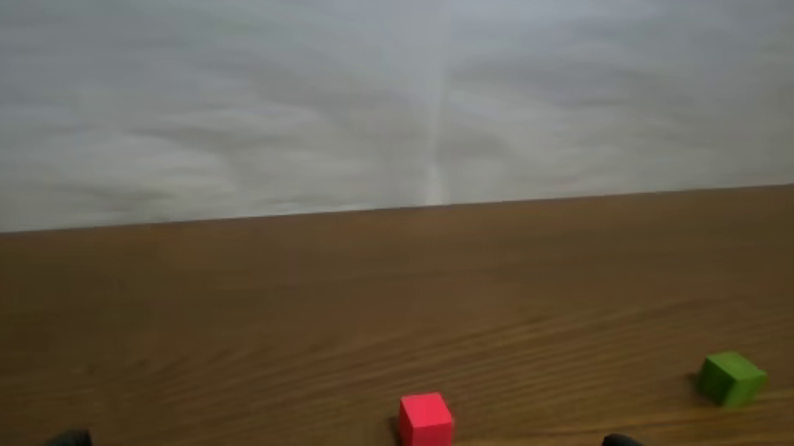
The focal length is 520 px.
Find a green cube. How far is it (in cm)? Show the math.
Pixel: (732, 378)
Endpoints: (717, 403), (743, 357)
Size in pixels = √((743 − 717)² + (403 − 357)²) = 53 px
Actual size ≈ 3.8 cm
Depth = focal length × actual size ÷ size in pixels = 520 × 3.8 ÷ 53 = 37.3 cm
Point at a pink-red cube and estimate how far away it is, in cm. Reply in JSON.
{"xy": [426, 422], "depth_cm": 30.9}
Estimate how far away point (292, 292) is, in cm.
49.0
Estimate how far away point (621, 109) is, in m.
0.670
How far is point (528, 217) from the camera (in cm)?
66.1
